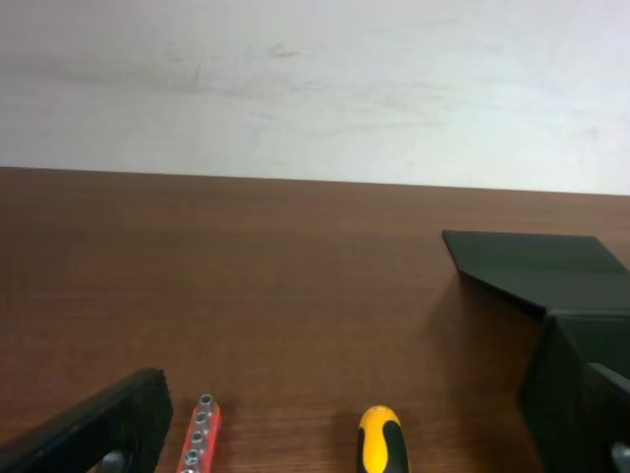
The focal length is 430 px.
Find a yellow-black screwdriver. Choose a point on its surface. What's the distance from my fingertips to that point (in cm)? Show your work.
Where the fingertips would meet: pixel (370, 388), depth ~ 9.5 cm
Yellow-black screwdriver: pixel (379, 442), depth ~ 23.9 cm
Ahead = object depth - fingertip depth = 23.9 - 9.5 = 14.4 cm
Right of the fingertips ~ 0.4 cm
Down from the fingertips ~ 8.1 cm
Total distance = sqrt(ahead**2 + right**2 + down**2) = sqrt(14.4**2 + 0.4**2 + 8.1**2) = 16.5 cm
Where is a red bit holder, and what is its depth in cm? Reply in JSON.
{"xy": [198, 438], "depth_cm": 24.6}
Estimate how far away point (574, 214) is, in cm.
61.5
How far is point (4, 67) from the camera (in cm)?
50.9
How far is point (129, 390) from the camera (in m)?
0.08
